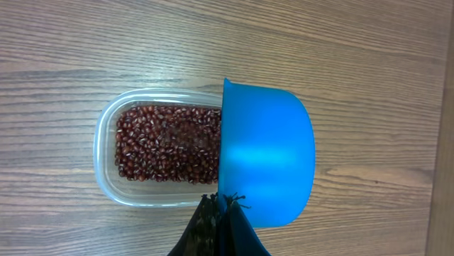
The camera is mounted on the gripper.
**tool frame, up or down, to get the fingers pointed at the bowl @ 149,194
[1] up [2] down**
2

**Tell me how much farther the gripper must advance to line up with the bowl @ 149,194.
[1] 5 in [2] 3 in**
1

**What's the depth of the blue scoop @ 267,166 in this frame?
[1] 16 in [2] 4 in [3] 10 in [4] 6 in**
2

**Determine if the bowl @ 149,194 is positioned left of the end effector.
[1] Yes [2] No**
1

